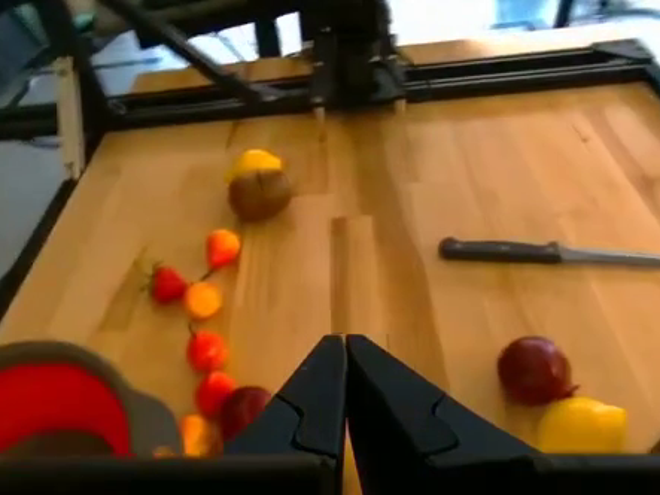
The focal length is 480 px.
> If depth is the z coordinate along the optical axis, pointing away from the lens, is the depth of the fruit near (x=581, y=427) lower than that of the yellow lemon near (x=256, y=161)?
yes
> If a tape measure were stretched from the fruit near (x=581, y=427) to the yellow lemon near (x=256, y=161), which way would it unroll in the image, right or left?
left
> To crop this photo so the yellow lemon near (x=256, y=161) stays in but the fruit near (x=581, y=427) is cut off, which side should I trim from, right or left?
right
